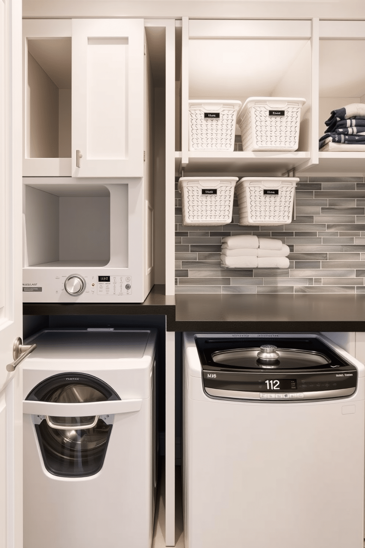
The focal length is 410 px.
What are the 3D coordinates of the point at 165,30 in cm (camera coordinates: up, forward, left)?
(105, 174, 7)

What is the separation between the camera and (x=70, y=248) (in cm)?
219

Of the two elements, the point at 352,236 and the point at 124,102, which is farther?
the point at 352,236

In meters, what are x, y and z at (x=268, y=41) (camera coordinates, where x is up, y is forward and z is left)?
(1.01, 1.76, -0.37)

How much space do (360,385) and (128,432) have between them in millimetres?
807

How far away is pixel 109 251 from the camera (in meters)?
2.21

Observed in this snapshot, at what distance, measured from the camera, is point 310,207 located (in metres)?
2.29

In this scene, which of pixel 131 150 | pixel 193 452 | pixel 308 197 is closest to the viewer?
pixel 193 452

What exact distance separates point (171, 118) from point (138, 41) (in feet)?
1.05

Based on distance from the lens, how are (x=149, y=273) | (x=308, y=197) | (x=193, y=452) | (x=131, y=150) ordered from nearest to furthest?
(x=193, y=452) → (x=131, y=150) → (x=149, y=273) → (x=308, y=197)

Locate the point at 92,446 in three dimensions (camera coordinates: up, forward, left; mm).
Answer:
(-624, 1463, 324)

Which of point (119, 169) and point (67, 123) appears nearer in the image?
point (119, 169)

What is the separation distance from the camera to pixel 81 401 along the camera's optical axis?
1495mm

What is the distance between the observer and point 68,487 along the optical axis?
1.43 metres

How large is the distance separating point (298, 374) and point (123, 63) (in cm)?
136

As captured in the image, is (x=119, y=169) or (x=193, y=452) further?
(x=119, y=169)

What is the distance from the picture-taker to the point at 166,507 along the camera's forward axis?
1.62 m

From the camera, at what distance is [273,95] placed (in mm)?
2232

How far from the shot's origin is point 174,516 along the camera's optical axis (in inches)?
67.0

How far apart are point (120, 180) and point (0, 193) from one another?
70cm

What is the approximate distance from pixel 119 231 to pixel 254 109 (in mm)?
786

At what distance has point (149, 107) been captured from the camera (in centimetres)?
202

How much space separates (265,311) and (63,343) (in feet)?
2.84
